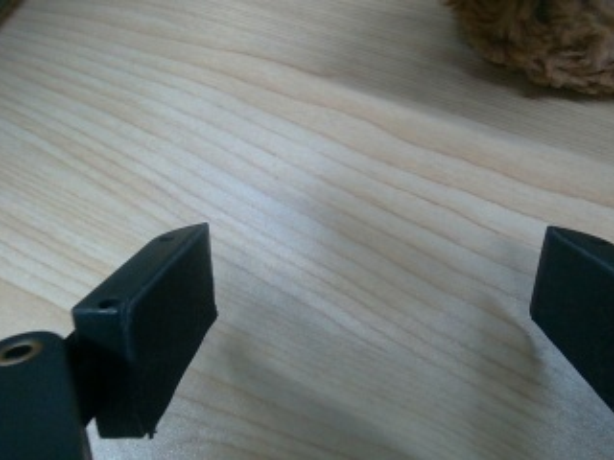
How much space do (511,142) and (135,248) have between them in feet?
0.407

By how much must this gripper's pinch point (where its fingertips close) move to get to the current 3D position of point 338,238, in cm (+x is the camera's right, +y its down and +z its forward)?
(-0.6, -0.4, 1.1)

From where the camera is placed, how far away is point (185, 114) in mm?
156

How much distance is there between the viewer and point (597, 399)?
9.3 centimetres

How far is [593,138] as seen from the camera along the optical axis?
13.2cm

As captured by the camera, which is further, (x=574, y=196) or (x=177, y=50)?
(x=177, y=50)

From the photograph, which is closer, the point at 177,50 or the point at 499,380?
the point at 499,380

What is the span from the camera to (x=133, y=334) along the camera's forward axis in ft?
0.209

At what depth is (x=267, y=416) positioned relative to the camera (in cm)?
10.0

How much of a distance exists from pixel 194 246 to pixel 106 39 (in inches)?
5.80

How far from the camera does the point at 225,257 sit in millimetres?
123

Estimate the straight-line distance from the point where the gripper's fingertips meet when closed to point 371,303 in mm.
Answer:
14

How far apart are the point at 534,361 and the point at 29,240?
14.8 cm

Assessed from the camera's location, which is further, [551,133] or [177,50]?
[177,50]

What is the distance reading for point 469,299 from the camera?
0.356 feet

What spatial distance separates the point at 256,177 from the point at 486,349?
85mm

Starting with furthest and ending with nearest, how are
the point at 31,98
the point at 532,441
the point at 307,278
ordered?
1. the point at 31,98
2. the point at 307,278
3. the point at 532,441

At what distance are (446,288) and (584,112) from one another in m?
0.086

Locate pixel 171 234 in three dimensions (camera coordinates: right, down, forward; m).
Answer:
(-0.028, 0.001, 0.088)

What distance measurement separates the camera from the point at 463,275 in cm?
11.2

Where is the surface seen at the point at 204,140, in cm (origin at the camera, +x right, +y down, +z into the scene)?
(-3.6, -3.1, 14.8)

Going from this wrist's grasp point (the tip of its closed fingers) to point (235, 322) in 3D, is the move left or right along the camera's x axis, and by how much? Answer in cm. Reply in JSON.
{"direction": "left", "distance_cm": 3.4}

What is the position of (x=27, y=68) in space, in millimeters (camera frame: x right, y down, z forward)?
(-116, -67, 179)

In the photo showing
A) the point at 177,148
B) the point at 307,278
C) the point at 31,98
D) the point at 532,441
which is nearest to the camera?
the point at 532,441

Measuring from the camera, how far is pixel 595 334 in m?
0.070

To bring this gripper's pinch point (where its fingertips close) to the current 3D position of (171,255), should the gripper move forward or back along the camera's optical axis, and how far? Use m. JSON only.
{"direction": "back", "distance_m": 0.034}

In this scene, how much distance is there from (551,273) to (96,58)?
186 millimetres
